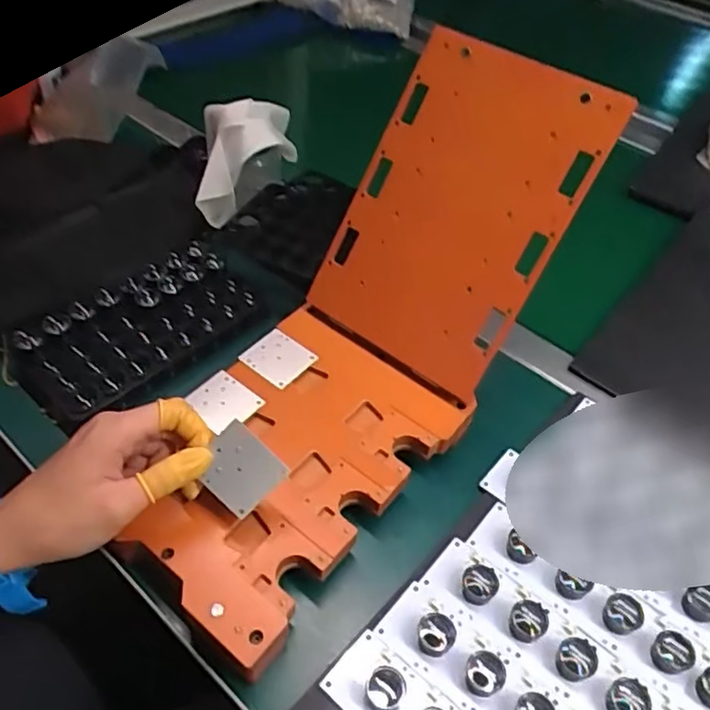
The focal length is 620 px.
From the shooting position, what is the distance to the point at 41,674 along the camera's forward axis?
0.567 metres

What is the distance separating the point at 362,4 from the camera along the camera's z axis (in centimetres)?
97.0

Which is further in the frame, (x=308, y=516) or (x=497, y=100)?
(x=497, y=100)

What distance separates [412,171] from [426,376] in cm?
16.0

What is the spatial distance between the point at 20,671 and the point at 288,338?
396 mm

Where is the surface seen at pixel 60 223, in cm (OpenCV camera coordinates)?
(-28.6, -12.8, 60.5)

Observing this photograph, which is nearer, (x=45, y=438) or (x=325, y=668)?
(x=325, y=668)

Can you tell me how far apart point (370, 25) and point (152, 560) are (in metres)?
0.906

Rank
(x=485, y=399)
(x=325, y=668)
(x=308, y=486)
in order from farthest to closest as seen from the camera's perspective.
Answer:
(x=485, y=399) > (x=308, y=486) > (x=325, y=668)

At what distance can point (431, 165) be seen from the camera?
1.579 ft

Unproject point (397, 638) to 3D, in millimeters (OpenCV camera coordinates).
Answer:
(27, 177, 388)

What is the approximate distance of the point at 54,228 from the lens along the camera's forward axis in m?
0.604

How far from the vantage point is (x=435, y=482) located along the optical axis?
18.51 inches

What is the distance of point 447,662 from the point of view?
37.9 centimetres

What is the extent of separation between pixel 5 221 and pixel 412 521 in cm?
47.3

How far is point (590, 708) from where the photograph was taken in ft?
1.213

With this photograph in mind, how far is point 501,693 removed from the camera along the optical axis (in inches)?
14.52

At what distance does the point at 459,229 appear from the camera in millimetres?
472

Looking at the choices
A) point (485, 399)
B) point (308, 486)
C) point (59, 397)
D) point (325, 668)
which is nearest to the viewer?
point (325, 668)

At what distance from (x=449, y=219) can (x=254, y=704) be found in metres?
0.354

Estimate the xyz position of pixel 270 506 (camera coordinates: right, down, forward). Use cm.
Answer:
(-5.6, 10.1, 41.5)

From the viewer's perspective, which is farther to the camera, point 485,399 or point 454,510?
point 485,399

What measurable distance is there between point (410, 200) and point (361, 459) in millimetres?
203
